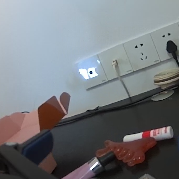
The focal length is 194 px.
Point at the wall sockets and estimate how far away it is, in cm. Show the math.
Location: (139, 56)
Edges: (126, 42), (136, 70)
Span in the image = sqrt((136 - 126)^2 + (70 - 42)^2) = 30 px
True span: about 8.9 cm
Depth = focal length * true span / span in the image = 194 * 8.9 / 30 = 57.6 cm
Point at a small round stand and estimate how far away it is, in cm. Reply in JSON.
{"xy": [167, 77], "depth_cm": 48.2}
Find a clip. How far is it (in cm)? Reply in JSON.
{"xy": [129, 150], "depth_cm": 26.8}
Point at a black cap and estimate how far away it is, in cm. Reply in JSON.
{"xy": [106, 158], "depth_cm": 26.3}
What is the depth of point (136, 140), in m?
0.286
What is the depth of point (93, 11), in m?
0.559
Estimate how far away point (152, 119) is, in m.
0.369
